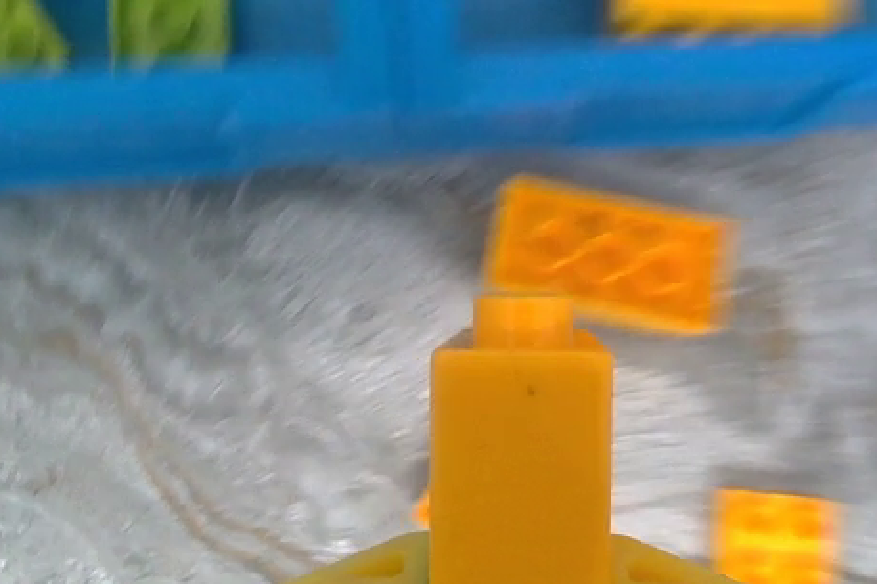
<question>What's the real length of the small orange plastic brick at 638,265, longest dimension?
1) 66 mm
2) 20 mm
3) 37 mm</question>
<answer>1) 66 mm</answer>
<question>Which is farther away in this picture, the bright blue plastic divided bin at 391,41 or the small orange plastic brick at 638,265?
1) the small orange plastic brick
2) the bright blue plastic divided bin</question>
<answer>1) the small orange plastic brick</answer>
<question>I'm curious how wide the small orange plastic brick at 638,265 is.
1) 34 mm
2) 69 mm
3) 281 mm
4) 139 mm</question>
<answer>1) 34 mm</answer>
